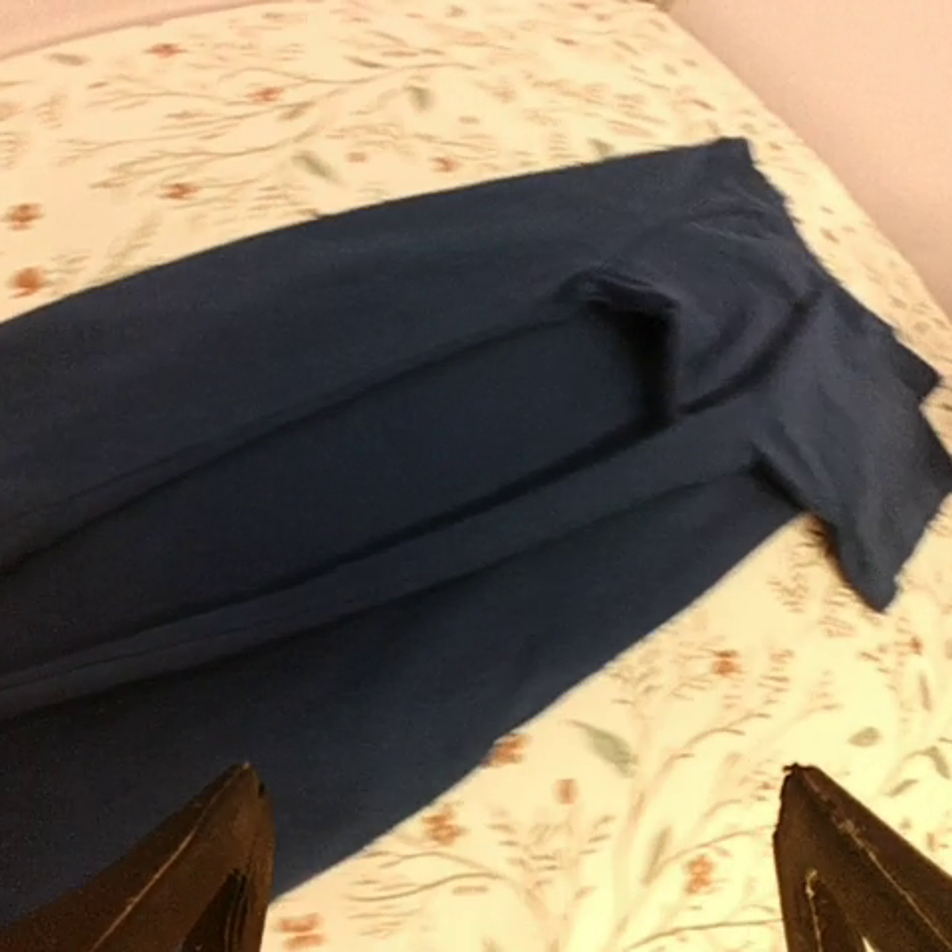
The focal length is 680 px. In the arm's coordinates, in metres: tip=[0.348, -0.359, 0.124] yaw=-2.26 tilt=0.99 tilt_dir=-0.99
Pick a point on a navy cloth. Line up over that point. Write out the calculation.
Navy cloth: pixel (304, 500)
Spot straight below the gripper: (369, 794)
Offset right in the picture ≈ -0.029 m
Offset up in the picture ≈ 0.095 m
Picture right, in the arm's axes = (cos(yaw), sin(yaw)) = (cos(-2.26), sin(-2.26)) = (-0.636, -0.772)
Picture up, in the arm's axes = (-sin(yaw), cos(yaw)) = (0.772, -0.636)
Move = offset right × picture right + offset up × picture up = -0.029 × (-0.636, -0.772) + 0.095 × (0.772, -0.636) = (0.092, -0.038) m
Goal = tip + move = (0.348, -0.359) + (0.092, -0.038) = (0.440, -0.397) m
Length of the move = √(0.092² + (-0.038)²) = 0.100 m
Lined up to begin with (within 0.02 m)? 0.100 ≥ 0.02, so no
